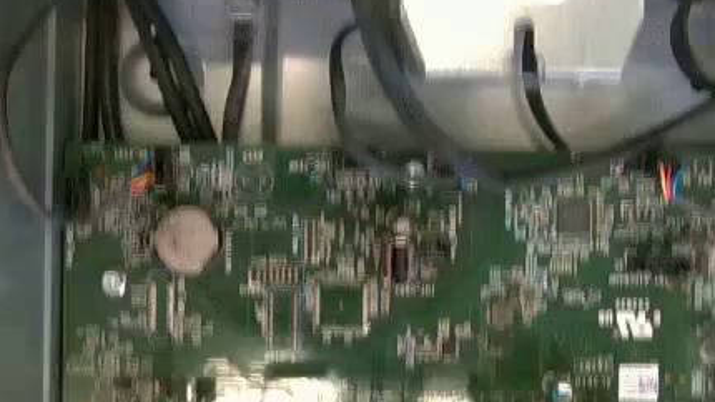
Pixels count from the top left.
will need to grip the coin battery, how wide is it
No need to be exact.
2 centimeters

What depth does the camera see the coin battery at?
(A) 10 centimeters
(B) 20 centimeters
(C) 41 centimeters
B

